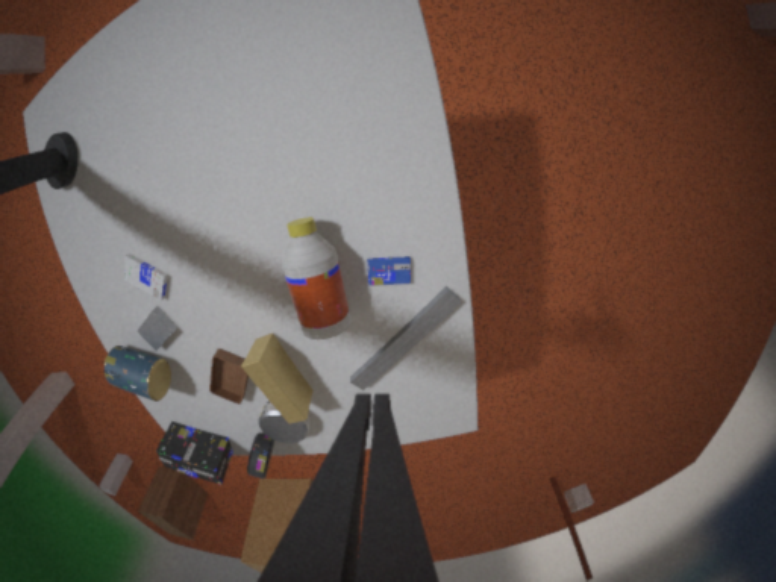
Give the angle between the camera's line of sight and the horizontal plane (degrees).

63°

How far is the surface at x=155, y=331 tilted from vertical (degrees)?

90°

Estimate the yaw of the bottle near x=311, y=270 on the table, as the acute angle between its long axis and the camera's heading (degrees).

5°

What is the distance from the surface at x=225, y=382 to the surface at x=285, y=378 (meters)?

0.144 m

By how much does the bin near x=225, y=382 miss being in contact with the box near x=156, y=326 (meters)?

0.073 m

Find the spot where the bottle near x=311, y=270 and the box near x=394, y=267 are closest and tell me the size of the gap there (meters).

0.031 m

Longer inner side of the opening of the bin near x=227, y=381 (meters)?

0.086 m

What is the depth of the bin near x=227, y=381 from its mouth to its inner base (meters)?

0.018 m

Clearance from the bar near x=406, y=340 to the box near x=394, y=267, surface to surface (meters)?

0.038 m

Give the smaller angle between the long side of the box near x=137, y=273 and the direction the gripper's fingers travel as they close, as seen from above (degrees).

30°

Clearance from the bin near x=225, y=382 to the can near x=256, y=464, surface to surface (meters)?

0.074 m

